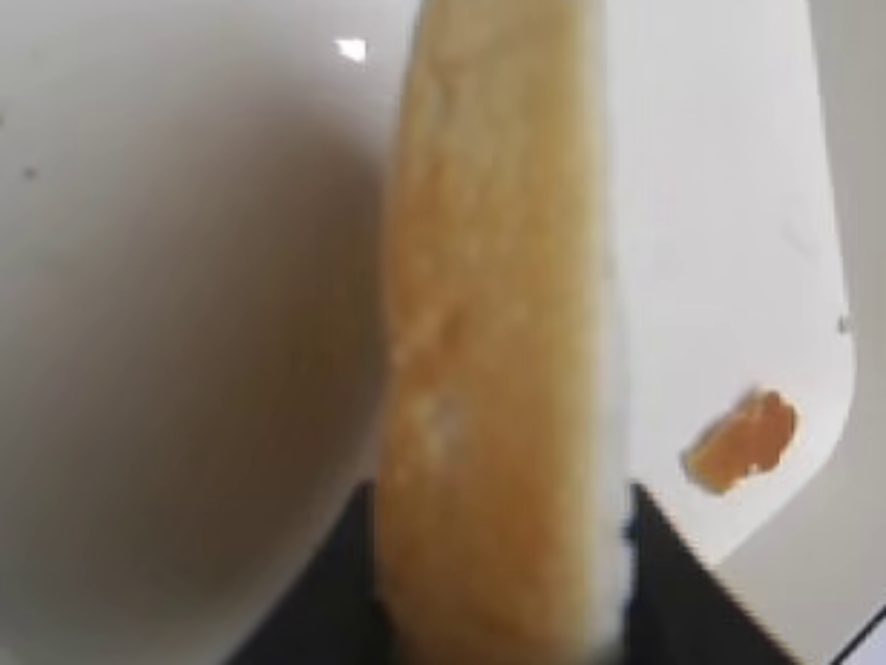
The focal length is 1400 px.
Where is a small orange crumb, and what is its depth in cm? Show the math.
Pixel: (752, 439)
Edges: (702, 485), (787, 400)
Apparent size = sqrt((787 - 702)**2 + (485 - 400)**2) = 120 px
True size ~ 2.2 cm
Depth = focal length * true size / apparent size = 1400 * 2.2 / 120 = 25.7 cm
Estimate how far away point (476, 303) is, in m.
0.092
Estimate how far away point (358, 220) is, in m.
0.180
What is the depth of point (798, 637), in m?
0.239
